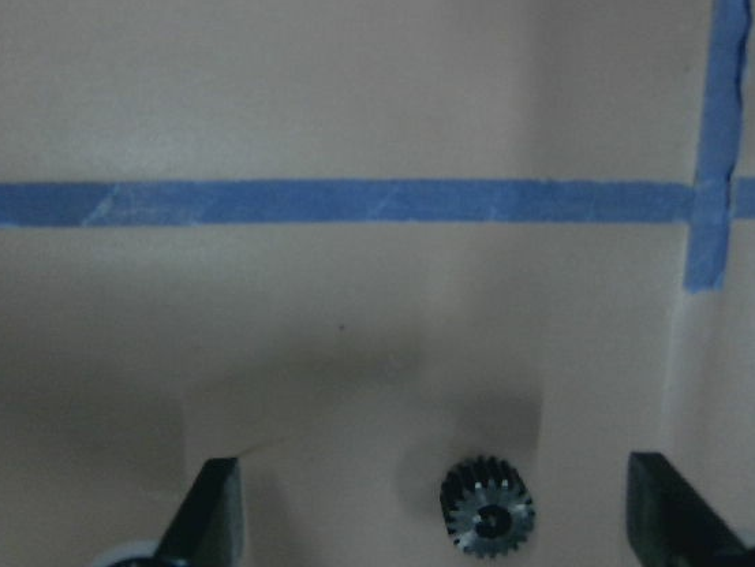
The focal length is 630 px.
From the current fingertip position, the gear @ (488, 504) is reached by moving 1.4 cm to the right, 0.6 cm down and 0.7 cm back.
